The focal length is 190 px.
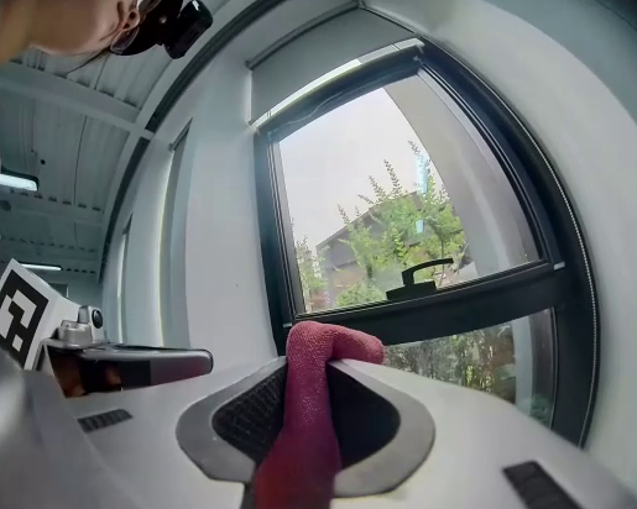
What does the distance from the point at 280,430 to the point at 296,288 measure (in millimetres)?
495

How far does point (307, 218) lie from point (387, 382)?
623mm

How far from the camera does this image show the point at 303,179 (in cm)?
69.5

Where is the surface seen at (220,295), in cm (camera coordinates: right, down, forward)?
(-21.5, 8.9, 37.4)

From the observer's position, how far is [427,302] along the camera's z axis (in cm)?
35.9

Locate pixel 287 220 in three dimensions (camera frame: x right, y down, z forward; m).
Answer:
(-0.108, -0.121, 0.653)

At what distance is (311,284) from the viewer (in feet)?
1.98

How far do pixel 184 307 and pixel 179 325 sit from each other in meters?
0.04

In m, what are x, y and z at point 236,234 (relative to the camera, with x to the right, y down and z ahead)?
(-0.220, -0.058, 0.479)

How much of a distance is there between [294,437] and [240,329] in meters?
0.37

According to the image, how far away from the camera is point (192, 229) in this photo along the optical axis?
0.36 meters

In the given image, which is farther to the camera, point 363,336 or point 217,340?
point 217,340

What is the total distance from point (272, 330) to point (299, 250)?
0.29m

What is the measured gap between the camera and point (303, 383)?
8.7 cm

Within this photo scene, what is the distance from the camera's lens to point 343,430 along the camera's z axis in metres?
0.07

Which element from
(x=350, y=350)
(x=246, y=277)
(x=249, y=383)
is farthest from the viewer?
(x=246, y=277)

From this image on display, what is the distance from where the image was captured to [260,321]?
0.45m

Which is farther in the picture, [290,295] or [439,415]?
[290,295]

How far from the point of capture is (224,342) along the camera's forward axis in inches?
13.37

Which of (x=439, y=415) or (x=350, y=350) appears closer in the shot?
(x=439, y=415)

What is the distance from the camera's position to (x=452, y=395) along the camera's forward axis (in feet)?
0.16

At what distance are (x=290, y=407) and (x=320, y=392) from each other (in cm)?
2.0

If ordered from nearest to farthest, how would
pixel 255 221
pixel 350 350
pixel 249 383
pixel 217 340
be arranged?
pixel 249 383 → pixel 350 350 → pixel 217 340 → pixel 255 221
